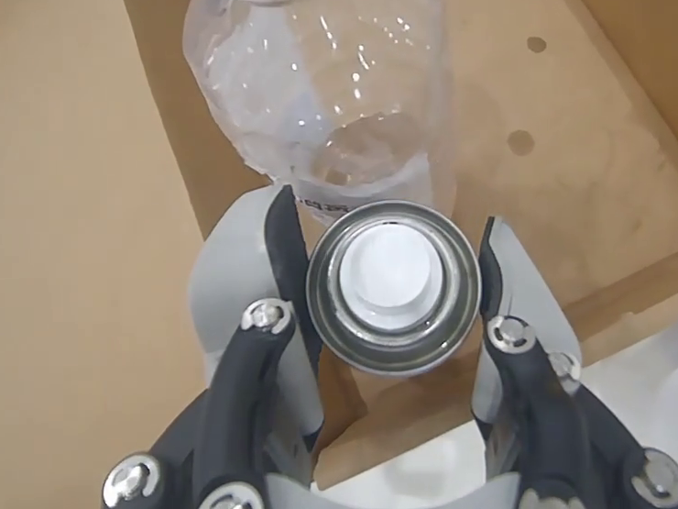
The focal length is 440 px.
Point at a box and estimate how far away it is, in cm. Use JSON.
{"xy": [48, 165], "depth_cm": 20.6}
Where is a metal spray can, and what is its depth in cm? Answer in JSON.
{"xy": [394, 283], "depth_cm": 10.6}
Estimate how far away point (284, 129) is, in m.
0.089
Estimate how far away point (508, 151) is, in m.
0.224
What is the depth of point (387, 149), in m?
0.099
